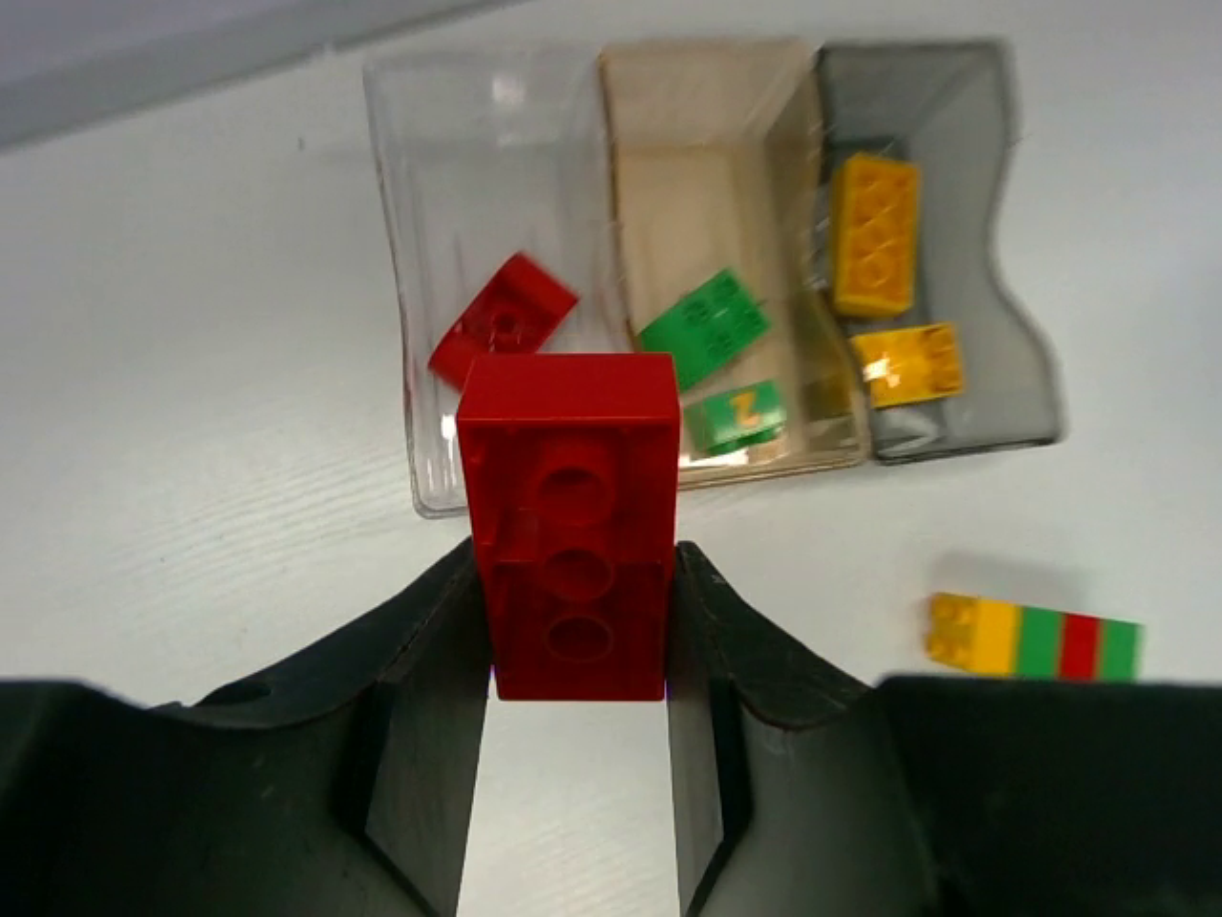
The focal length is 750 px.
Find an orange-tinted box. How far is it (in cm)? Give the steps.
Location: (697, 182)
Endpoints: (617, 271), (814, 243)
Size in the image = √((814 - 617)² + (271 - 243)²) = 199 px
Real size ≈ 8.9 cm
Distance = focal length × real size / size in the image = 750 × 8.9 / 199 = 33.5 cm
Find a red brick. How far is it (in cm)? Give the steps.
Location: (569, 518)
Endpoints: (472, 526), (674, 526)
Size in the image = 674 - 472 = 202 px
Real size ≈ 3.0 cm
Distance = focal length × real size / size in the image = 750 × 3.0 / 202 = 11.1 cm
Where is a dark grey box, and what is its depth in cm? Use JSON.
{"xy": [974, 230], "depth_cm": 37.4}
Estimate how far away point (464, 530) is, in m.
0.325
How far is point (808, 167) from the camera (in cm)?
29.9
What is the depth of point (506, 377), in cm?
10.9
